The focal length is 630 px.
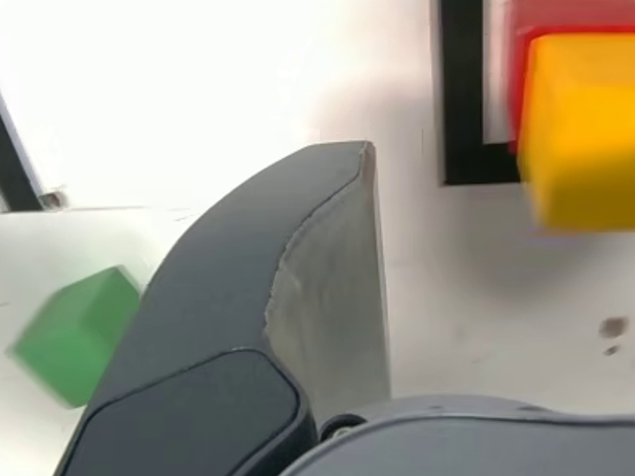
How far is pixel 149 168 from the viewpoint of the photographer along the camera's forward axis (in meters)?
0.262

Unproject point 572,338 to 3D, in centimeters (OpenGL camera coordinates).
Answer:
(11.7, -4.6, -28.3)

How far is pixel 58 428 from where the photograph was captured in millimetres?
366

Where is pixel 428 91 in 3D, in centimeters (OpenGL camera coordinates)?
(4.1, 5.4, -22.7)

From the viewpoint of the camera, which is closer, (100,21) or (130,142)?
(100,21)

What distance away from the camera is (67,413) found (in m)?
0.358

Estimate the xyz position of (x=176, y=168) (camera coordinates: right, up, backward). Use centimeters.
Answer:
(-5.6, 2.8, -26.0)

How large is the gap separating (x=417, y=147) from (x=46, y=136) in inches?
5.85

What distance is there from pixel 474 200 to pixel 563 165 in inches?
4.07

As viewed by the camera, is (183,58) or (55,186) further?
(55,186)

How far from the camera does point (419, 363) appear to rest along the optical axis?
305 mm

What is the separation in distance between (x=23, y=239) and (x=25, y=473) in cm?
17.9

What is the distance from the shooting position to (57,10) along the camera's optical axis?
0.751ft

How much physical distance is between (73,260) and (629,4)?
0.814ft

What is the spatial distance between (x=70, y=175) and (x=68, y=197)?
0.46 inches

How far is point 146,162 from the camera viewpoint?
26.0cm

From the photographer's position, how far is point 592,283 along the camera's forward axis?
0.869 feet

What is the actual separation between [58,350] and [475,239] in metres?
0.178

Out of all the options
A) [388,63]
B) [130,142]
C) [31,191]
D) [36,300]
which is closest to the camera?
[388,63]

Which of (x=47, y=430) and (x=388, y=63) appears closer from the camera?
(x=388, y=63)

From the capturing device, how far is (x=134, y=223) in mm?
278

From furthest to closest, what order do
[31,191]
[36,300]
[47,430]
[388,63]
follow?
[47,430] > [36,300] > [31,191] > [388,63]

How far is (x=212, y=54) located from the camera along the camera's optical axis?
230 mm
